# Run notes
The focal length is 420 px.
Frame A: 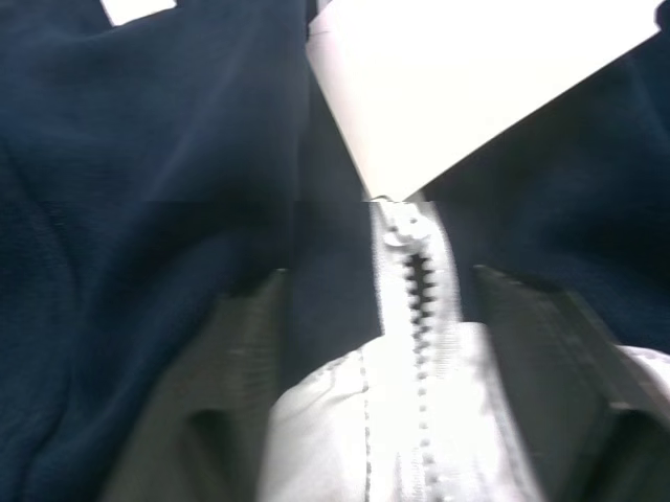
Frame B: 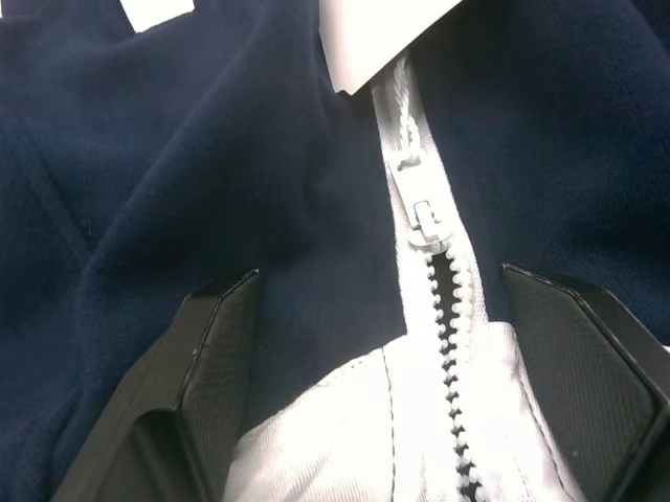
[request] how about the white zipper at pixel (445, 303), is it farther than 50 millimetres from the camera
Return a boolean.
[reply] true
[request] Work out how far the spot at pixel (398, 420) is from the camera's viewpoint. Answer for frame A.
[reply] approx. 85 millimetres
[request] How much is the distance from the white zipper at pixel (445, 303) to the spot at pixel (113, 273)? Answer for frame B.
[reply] approx. 74 millimetres
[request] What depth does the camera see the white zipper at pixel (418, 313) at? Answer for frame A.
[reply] approx. 97 millimetres
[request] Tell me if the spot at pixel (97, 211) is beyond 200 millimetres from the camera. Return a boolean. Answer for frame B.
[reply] false
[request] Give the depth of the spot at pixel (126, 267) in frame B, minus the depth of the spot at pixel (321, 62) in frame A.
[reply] -23 millimetres
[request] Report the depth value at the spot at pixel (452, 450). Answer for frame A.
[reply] approx. 82 millimetres
